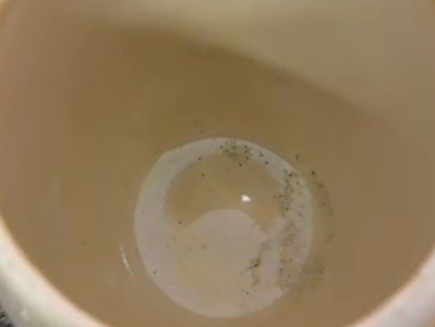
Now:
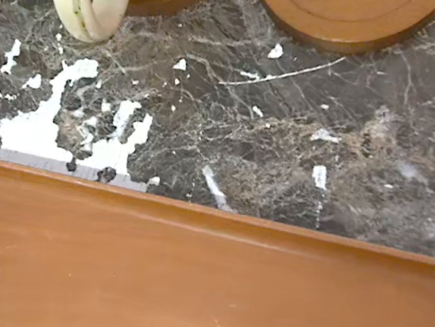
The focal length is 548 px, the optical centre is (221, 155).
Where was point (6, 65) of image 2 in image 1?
out of view
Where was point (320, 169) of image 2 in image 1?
out of view
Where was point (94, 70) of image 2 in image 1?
out of view
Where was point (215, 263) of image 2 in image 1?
out of view
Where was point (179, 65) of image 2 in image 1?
out of view
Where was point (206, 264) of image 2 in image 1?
out of view
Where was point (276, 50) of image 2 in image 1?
out of view
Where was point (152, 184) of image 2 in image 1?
out of view
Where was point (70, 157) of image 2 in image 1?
out of view
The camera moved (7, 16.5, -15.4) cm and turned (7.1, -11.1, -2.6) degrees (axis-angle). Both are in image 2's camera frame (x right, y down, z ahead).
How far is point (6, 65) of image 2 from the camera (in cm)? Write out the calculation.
Same point in image 1: out of view, so can't triangulate
Depth by eye ≈ 32.3 cm
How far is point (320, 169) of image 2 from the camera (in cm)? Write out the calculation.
Same point in image 1: out of view, so can't triangulate
Depth by eye ≈ 26.7 cm
